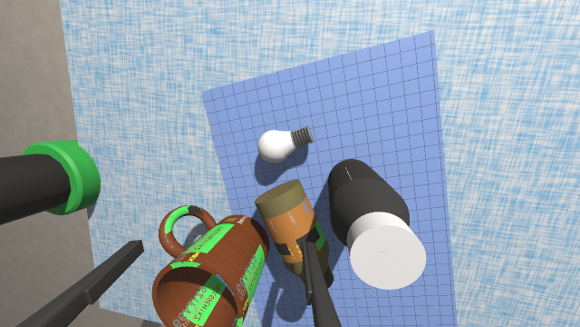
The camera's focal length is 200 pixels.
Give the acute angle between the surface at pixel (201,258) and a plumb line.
approx. 0 degrees
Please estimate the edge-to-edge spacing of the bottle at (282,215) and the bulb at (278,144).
approx. 23 millimeters
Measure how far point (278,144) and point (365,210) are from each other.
approx. 97 millimeters
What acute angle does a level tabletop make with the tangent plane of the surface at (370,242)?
approx. 0 degrees
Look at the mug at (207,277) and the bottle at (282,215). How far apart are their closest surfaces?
approx. 16 millimeters
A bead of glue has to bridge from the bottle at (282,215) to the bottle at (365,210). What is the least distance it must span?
approx. 20 millimeters
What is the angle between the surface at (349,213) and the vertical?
approx. 22 degrees
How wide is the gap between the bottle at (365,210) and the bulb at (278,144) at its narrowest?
approx. 31 millimeters
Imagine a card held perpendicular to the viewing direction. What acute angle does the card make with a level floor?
approx. 15 degrees
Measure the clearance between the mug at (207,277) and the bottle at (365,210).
approx. 82 millimeters
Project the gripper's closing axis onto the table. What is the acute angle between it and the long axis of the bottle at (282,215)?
approx. 64 degrees
